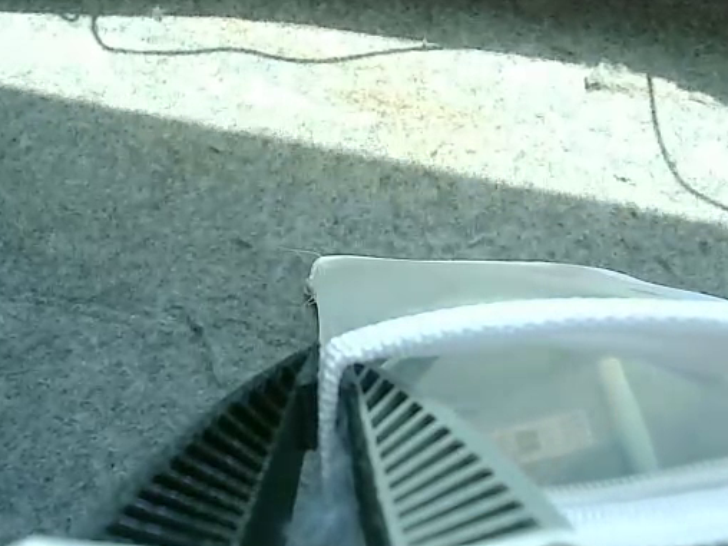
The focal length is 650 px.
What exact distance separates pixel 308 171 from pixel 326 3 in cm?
9.9

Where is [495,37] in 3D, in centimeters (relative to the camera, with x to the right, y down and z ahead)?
(7.0, -12.6, 34.9)

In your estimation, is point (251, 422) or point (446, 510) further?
point (251, 422)

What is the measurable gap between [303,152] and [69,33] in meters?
0.141

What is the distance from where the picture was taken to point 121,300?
0.299 meters

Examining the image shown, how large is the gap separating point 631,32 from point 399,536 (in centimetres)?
34.5

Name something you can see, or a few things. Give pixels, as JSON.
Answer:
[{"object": "pouch", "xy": [558, 397]}]

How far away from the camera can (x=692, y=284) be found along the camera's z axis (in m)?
0.316

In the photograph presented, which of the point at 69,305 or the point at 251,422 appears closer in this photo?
the point at 251,422

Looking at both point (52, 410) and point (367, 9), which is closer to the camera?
point (52, 410)

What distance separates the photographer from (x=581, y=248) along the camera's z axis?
318 millimetres

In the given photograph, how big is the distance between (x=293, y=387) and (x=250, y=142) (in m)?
0.225

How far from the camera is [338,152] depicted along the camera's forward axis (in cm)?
32.6

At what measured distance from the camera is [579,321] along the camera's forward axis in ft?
0.413

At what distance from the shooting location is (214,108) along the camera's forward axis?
0.329 m

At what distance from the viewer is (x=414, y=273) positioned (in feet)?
0.960

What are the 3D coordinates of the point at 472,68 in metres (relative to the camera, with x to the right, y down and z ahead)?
(0.057, -0.108, 0.344)

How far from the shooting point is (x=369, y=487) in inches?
3.89
